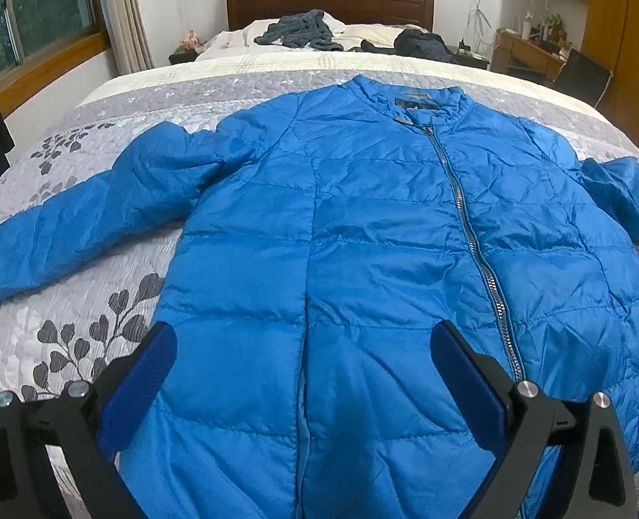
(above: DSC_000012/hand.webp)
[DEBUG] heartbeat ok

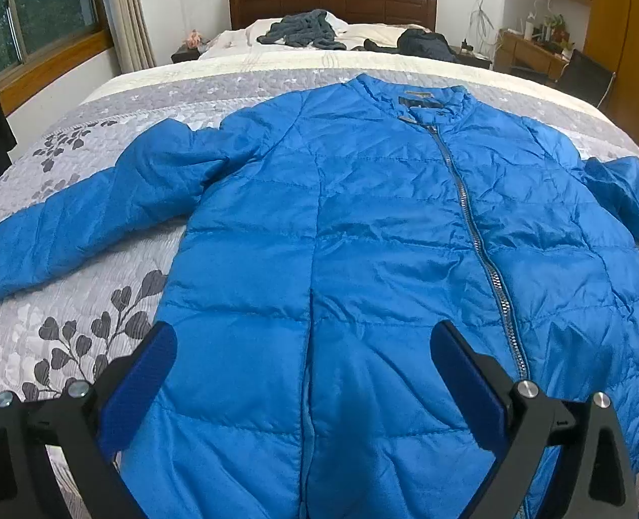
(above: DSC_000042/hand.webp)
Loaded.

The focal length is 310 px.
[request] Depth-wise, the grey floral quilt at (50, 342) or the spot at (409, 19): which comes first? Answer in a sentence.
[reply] Of the grey floral quilt at (50, 342) and the spot at (409, 19), nearest the camera position is the grey floral quilt at (50, 342).
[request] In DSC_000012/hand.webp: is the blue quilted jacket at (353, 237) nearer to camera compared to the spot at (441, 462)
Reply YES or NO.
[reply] NO.
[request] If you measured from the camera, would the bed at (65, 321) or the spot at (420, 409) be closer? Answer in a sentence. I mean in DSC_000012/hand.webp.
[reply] Of the bed at (65, 321) and the spot at (420, 409), the shallower in depth is the spot at (420, 409).
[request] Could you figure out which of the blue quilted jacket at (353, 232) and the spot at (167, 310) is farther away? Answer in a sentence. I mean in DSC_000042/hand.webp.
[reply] Seen from the camera, of the blue quilted jacket at (353, 232) and the spot at (167, 310) the further one is the blue quilted jacket at (353, 232).
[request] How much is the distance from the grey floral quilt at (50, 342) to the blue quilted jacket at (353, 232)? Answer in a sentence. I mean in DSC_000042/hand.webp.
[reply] The distance of the grey floral quilt at (50, 342) from the blue quilted jacket at (353, 232) is about 0.250 meters.
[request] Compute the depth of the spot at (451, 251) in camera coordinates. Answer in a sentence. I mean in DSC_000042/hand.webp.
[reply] The distance between the lens and the spot at (451, 251) is 0.209 meters.
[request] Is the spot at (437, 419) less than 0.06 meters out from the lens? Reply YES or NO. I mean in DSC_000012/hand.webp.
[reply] NO.
